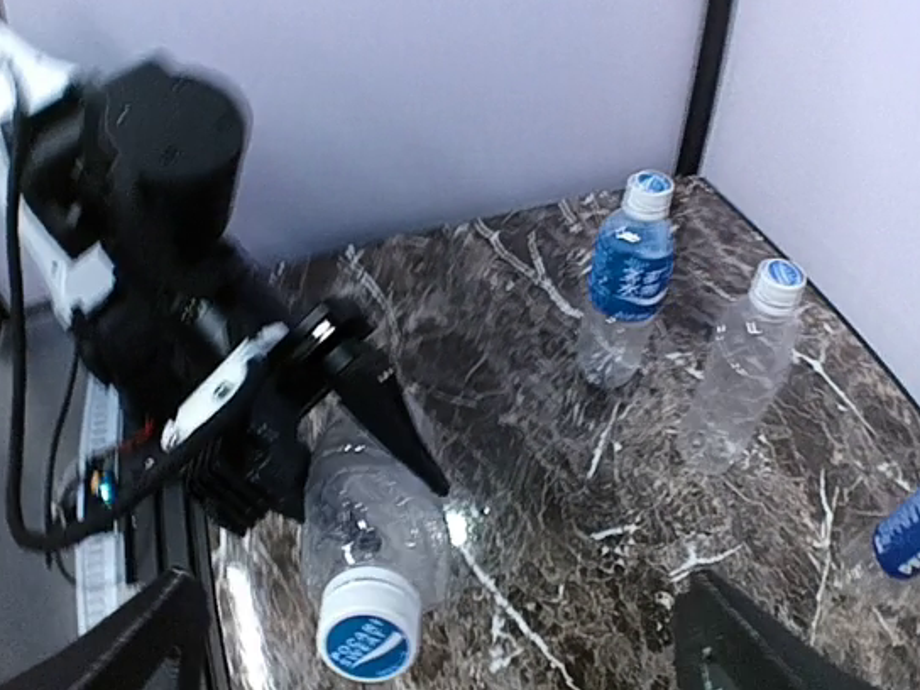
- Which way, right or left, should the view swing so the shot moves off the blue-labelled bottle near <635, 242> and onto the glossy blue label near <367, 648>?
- left
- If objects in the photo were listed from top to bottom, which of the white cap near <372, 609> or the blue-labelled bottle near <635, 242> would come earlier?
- the blue-labelled bottle
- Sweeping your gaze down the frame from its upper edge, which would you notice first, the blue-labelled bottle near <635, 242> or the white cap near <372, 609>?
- the blue-labelled bottle
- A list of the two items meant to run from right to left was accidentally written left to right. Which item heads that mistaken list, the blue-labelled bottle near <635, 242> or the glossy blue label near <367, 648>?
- the glossy blue label
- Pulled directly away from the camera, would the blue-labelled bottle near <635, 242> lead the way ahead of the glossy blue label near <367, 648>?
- yes
